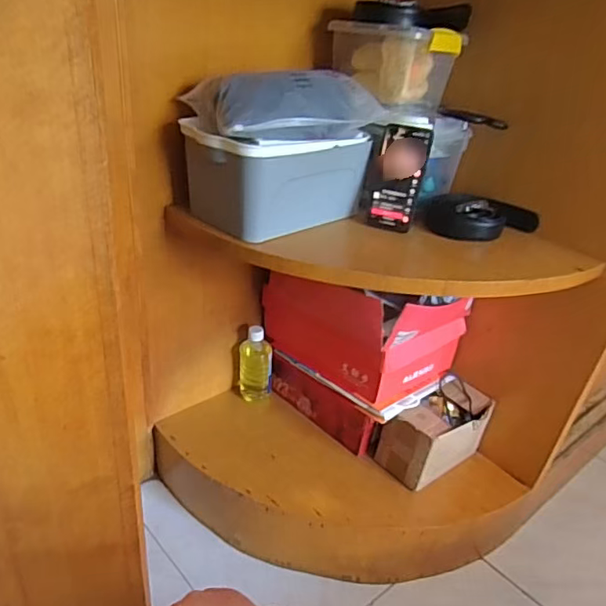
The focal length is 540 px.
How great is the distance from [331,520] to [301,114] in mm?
658

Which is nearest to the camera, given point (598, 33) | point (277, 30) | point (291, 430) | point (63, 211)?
point (63, 211)

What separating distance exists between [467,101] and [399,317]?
417 mm

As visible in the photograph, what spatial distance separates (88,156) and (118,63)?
1.660ft

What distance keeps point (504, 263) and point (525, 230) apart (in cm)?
10.3

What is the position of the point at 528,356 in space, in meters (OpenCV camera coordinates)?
(0.415, 0.104, 1.036)

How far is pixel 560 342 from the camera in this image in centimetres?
98.7

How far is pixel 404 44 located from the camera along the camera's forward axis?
2.908 feet

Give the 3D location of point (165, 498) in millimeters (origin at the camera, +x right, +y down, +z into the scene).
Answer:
(-290, 412, 1075)

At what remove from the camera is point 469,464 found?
3.565 ft

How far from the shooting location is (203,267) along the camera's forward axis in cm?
100.8

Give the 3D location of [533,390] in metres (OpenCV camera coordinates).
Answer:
(0.427, 0.167, 1.036)

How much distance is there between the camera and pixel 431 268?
888mm

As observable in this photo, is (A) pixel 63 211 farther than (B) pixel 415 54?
No

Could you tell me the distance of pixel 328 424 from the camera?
1109mm

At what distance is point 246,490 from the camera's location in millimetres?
943

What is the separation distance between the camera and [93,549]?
0.502 meters

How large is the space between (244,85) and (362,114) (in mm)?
210

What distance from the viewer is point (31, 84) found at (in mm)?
306

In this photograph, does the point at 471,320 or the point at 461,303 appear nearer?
the point at 461,303

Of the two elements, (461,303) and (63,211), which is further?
(461,303)

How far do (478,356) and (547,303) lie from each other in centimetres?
17.2

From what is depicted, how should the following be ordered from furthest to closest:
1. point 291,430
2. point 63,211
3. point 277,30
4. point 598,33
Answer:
point 291,430
point 277,30
point 598,33
point 63,211
